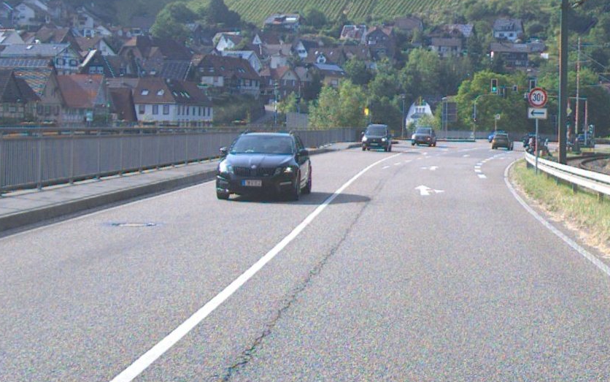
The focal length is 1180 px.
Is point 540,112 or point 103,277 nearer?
point 103,277

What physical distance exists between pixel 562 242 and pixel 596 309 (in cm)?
612

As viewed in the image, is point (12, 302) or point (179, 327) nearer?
point (179, 327)

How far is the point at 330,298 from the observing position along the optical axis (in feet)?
36.6

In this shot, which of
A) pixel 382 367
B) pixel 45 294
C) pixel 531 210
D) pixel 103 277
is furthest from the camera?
pixel 531 210

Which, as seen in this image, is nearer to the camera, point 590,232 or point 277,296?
point 277,296

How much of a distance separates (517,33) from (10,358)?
29.4 m

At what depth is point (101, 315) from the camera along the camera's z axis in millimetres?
10368

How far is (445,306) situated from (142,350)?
9.92 feet

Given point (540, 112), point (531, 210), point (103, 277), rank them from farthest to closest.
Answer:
point (540, 112), point (531, 210), point (103, 277)

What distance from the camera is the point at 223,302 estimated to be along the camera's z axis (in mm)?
11006

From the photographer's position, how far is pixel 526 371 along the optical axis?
25.0 feet

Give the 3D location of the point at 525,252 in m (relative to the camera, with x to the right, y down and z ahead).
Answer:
(2.88, 0.78, 15.28)

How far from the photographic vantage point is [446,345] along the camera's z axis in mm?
8522

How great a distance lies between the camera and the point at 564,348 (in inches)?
335

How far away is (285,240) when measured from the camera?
16.9 m

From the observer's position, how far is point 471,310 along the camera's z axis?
10.3m

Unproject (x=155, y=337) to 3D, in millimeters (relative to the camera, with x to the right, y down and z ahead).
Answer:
(-1096, 1039, 9117)

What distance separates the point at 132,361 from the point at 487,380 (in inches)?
96.2

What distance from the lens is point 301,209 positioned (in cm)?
2372

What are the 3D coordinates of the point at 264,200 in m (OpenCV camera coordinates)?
(-0.88, 0.19, 26.29)

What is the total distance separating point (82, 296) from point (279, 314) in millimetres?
2231

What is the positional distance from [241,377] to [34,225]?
492 inches
